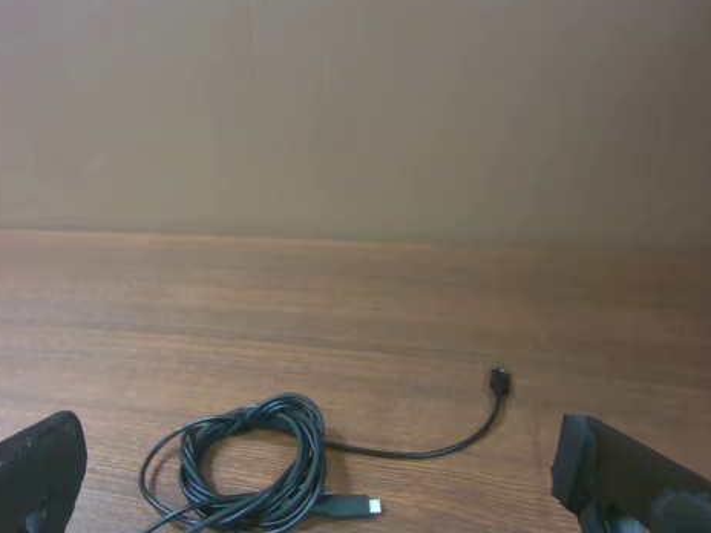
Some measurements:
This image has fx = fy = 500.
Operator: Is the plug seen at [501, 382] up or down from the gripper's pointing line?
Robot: down
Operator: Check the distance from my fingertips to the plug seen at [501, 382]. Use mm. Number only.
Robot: 318
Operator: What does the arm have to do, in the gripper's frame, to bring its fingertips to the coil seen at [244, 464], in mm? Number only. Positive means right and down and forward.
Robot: -55, 185, 164
